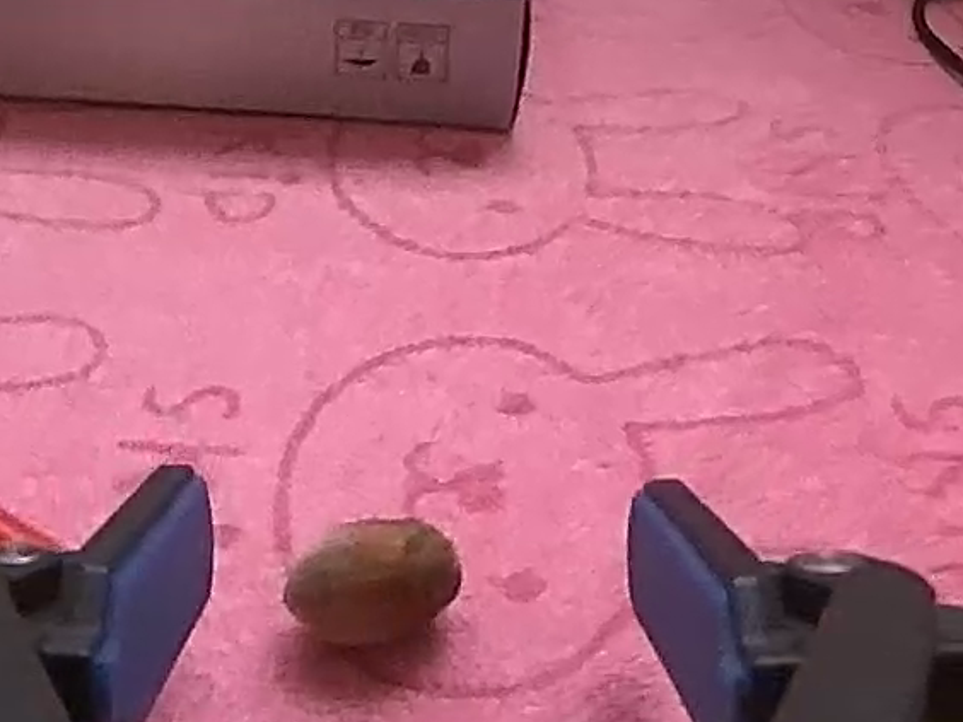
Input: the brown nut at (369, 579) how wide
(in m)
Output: That'd be about 0.025 m.
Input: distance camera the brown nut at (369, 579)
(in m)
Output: Roughly 0.167 m.
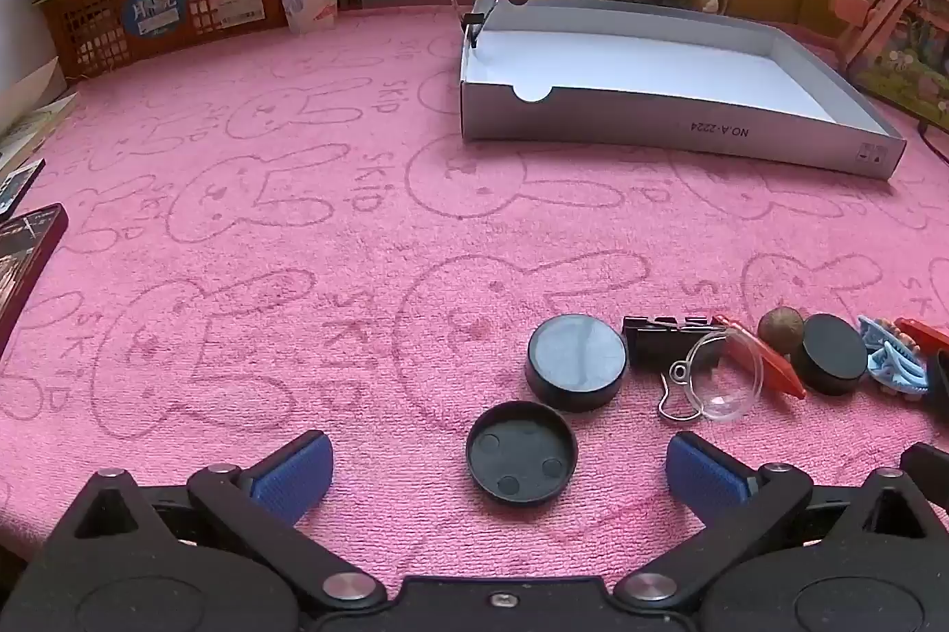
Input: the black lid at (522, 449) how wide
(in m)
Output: That'd be about 0.034 m.
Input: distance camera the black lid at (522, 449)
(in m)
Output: Roughly 0.154 m.
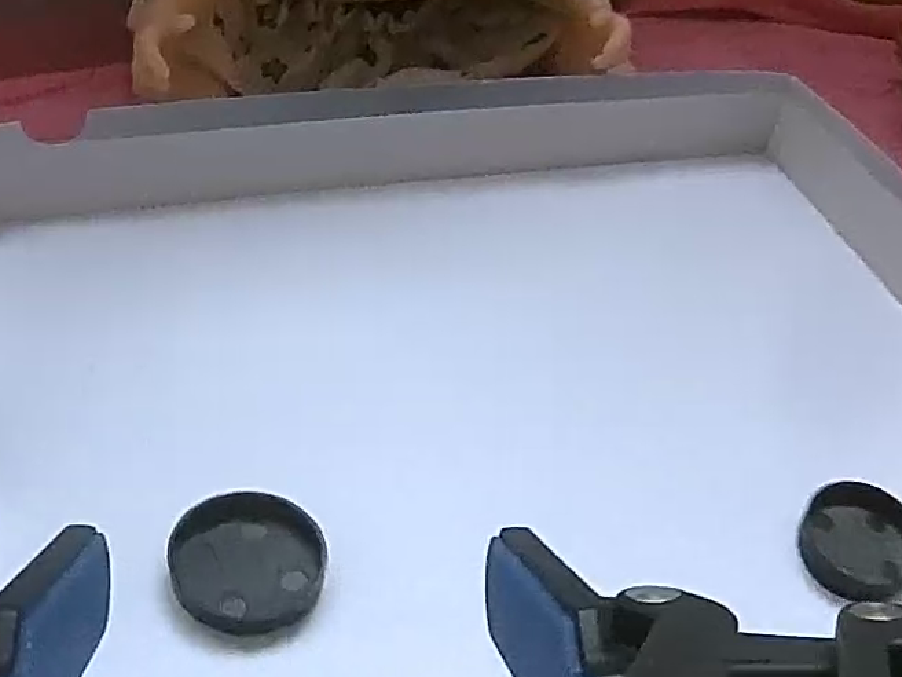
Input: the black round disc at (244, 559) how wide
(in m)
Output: That'd be about 0.034 m.
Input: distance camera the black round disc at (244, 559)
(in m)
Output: Roughly 0.217 m.
